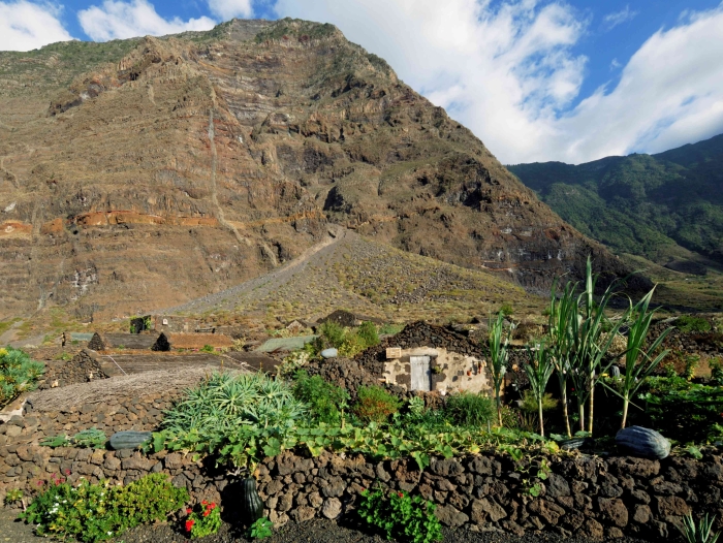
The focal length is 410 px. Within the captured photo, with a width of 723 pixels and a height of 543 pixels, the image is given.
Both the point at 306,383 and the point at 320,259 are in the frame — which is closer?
the point at 306,383

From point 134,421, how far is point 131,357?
16.1 ft

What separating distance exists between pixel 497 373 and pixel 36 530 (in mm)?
7871

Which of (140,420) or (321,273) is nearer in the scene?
(140,420)

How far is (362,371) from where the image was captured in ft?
35.7

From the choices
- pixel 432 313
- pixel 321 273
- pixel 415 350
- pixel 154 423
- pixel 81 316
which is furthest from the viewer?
pixel 321 273

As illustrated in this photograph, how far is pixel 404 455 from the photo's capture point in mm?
6145

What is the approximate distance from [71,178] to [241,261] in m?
30.5

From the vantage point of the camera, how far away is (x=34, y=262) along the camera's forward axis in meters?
62.1

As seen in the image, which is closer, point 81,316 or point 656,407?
point 656,407

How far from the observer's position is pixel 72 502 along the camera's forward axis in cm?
657

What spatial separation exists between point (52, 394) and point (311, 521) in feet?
23.5

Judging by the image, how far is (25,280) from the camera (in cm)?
6072

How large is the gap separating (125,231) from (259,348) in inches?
2115

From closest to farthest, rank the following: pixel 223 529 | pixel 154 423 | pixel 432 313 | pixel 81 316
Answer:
pixel 223 529 → pixel 154 423 → pixel 432 313 → pixel 81 316

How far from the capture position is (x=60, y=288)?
60.0 metres

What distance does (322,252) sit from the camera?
77.9 m

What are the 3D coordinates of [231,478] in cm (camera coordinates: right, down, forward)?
(-211, 337, 667)

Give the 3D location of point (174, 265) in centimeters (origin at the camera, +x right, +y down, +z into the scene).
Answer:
(-2975, -90, 6506)

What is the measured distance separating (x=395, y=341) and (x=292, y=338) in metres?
11.7

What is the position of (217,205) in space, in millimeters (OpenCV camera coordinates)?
(-26338, -11989, 74938)

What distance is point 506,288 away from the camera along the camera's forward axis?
6238 centimetres

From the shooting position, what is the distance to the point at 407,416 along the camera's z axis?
9.54 meters
